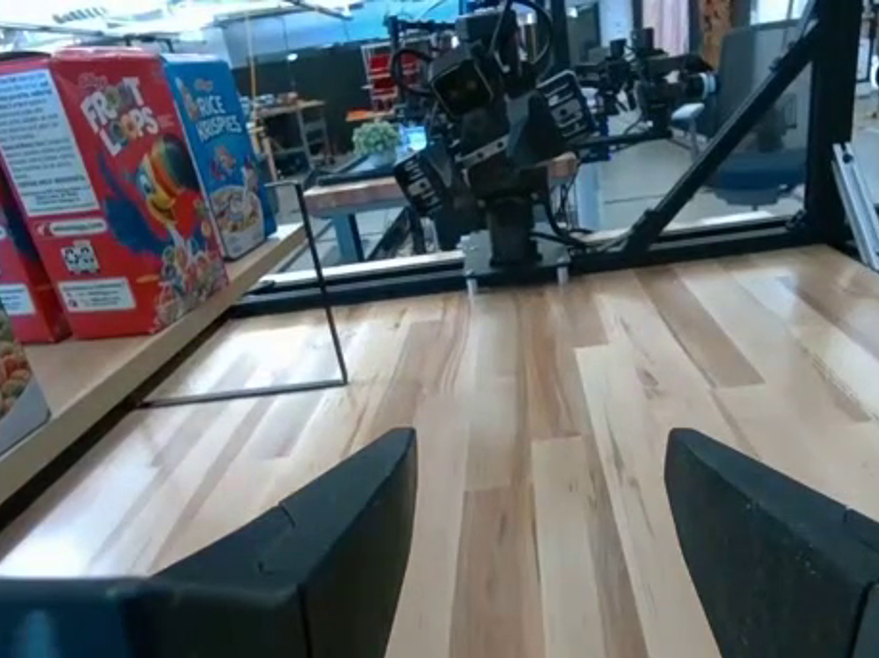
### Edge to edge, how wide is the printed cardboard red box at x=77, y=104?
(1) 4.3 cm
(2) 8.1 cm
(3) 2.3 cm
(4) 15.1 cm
(2)

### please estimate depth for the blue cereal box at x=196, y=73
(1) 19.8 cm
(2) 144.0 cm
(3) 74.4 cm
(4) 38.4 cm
(4)

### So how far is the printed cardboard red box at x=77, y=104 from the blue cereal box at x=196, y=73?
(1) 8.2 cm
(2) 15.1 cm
(2)

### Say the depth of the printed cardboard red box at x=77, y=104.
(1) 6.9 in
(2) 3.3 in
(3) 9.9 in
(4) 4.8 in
(3)

